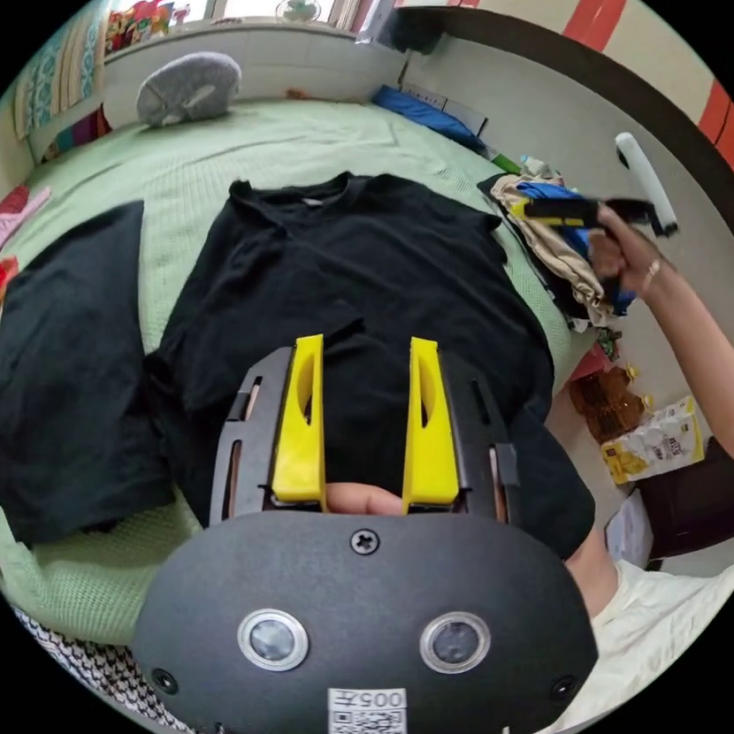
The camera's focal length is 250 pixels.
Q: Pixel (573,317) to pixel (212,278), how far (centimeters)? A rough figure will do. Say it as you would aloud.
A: Fifty-nine centimetres
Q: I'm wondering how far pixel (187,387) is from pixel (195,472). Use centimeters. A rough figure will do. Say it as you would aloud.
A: Seven centimetres
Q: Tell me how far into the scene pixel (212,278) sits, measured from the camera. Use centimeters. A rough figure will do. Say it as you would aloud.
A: Twenty-three centimetres
